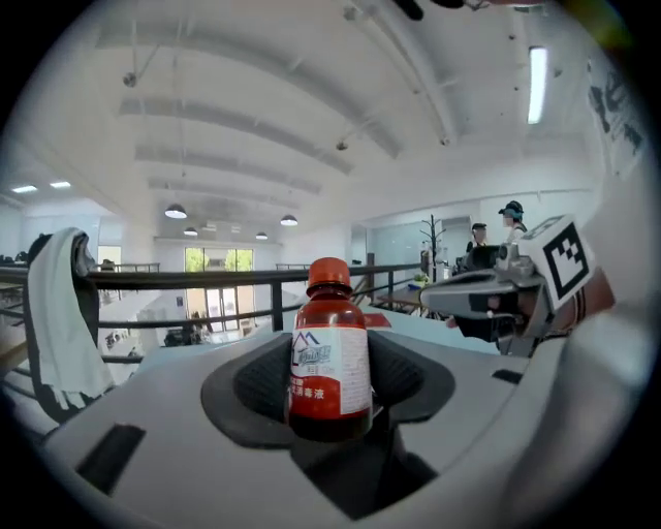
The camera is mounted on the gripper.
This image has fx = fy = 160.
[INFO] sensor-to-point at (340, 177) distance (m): 4.7
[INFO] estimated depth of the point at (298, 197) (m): 5.9
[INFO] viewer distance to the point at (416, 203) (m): 3.3
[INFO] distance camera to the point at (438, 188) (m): 2.9
